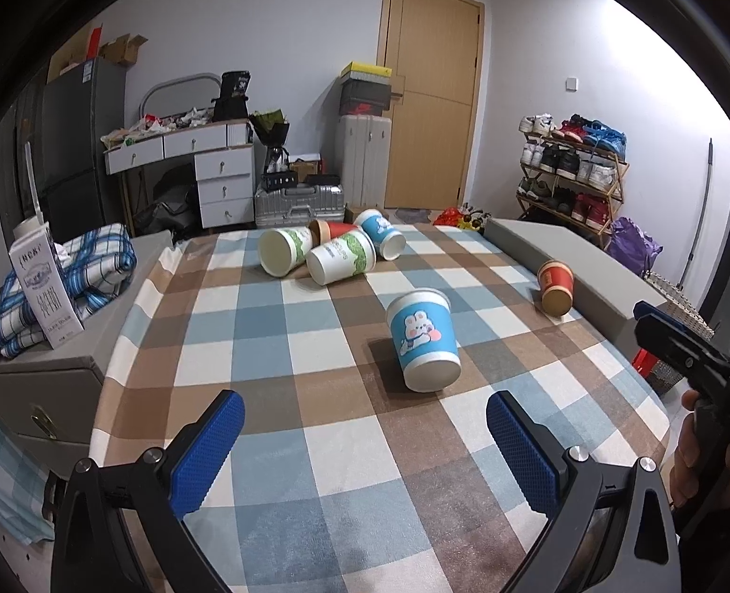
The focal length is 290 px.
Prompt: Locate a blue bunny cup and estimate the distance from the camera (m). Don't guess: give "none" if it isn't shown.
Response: (423, 341), 0.25 m

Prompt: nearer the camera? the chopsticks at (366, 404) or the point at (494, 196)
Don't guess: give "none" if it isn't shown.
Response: none

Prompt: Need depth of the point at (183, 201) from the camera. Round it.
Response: Approximately 1.50 m

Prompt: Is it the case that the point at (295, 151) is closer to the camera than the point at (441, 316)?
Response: No

